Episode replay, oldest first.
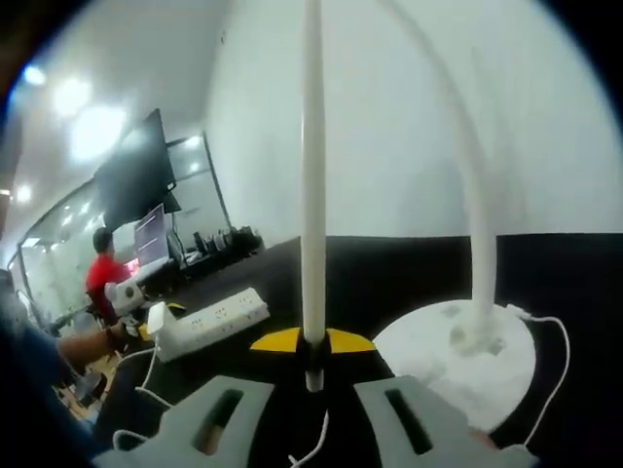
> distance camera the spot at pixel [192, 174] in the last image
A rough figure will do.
From the lens, the spot at pixel [192, 174] in the last image is about 2465 millimeters away.
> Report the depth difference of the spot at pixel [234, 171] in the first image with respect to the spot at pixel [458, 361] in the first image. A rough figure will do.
Measured from the camera, the spot at pixel [234, 171] in the first image sits behind the spot at pixel [458, 361] in the first image by 1474 millimeters.
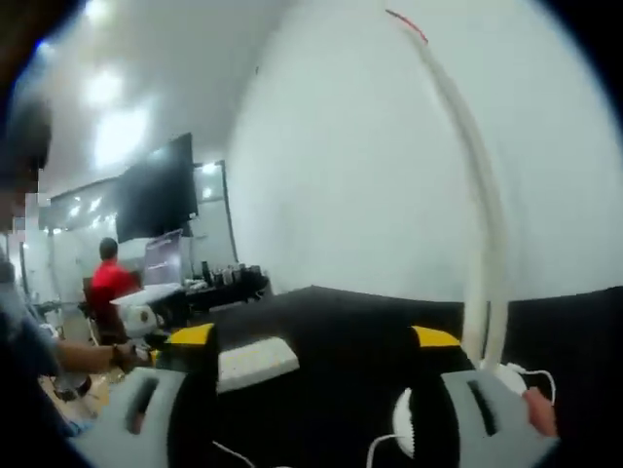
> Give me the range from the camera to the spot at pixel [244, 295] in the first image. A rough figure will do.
The camera's distance to the spot at pixel [244, 295] in the first image comes out to 319 millimeters.
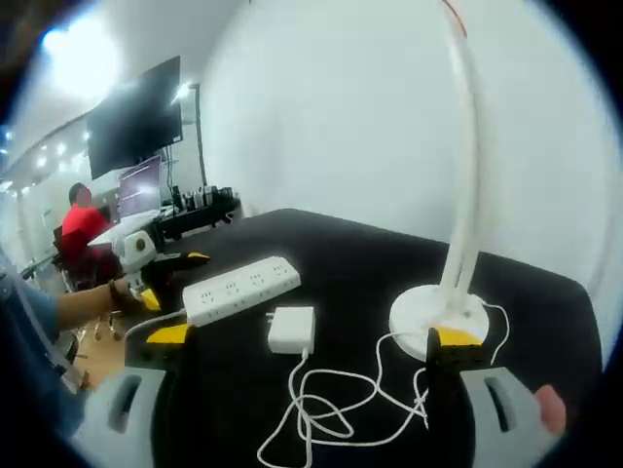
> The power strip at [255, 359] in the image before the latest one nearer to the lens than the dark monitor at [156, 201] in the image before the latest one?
yes
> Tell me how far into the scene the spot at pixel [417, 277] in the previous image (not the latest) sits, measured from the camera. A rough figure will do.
Along the camera's viewing axis, the spot at pixel [417, 277] in the previous image (not the latest) is 477 millimeters out.
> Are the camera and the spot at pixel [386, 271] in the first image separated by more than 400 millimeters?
no
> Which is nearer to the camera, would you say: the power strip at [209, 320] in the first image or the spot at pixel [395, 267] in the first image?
Comparing the power strip at [209, 320] in the first image and the spot at pixel [395, 267] in the first image, the smaller distance from the camera belongs to the power strip at [209, 320] in the first image.
